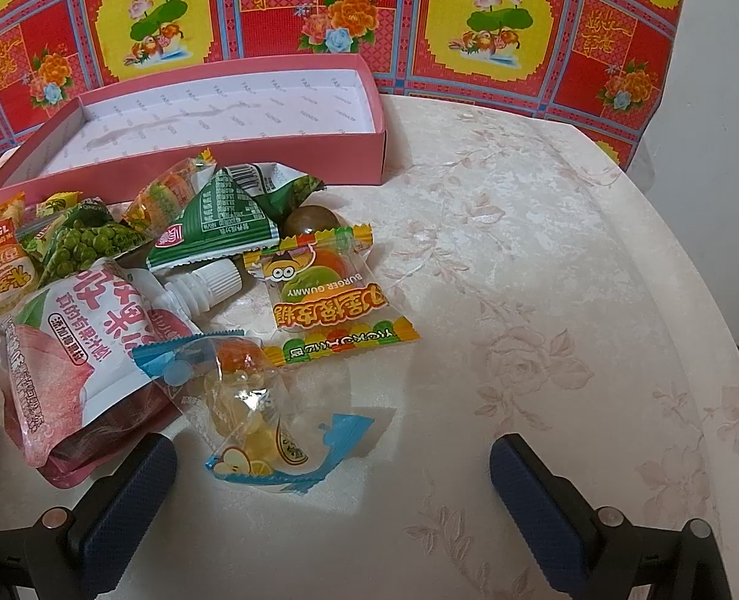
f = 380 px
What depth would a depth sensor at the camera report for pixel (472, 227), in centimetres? I'd say 18.3 cm.
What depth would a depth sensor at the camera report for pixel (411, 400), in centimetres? I'd say 12.2 cm.
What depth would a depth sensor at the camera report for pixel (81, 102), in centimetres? I'd say 25.1 cm.
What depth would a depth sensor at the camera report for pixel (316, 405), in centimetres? I'd say 11.7 cm.
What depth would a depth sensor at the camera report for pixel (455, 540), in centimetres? I'd say 9.3 cm.
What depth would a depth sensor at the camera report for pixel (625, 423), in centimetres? I'd say 12.0 cm.
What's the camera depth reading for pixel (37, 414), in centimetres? Estimated at 6.9 cm.
